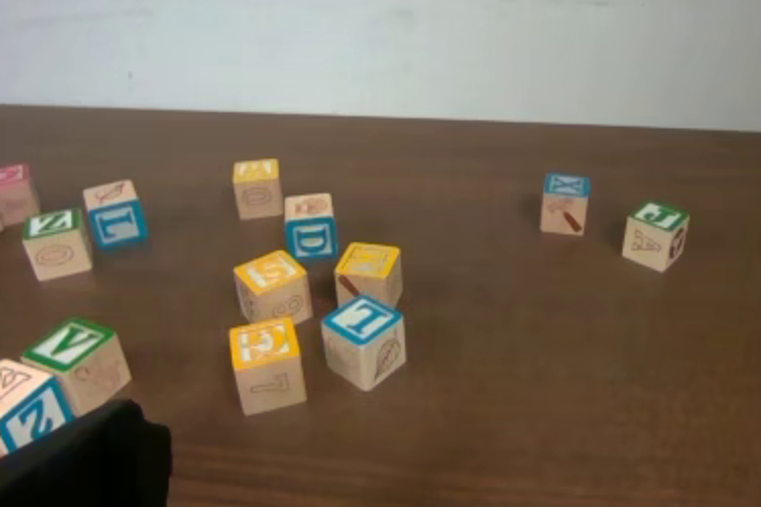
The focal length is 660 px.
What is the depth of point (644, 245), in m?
0.42
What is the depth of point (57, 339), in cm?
31.4
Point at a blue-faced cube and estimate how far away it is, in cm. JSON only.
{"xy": [119, 224], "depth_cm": 42.9}
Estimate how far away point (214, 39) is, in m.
0.60
